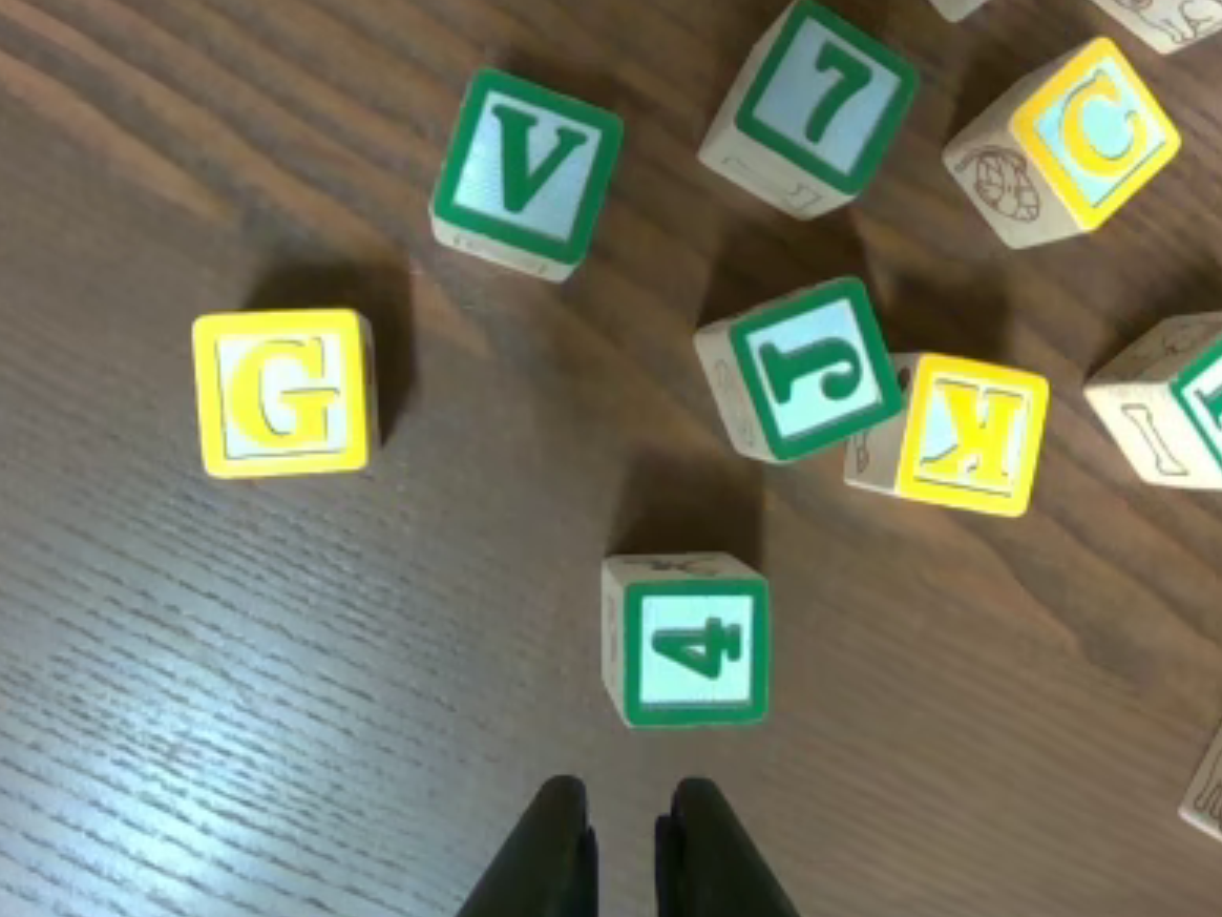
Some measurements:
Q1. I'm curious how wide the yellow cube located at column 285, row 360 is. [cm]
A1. roughly 3.1 cm

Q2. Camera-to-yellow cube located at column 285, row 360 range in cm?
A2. roughly 18.9 cm

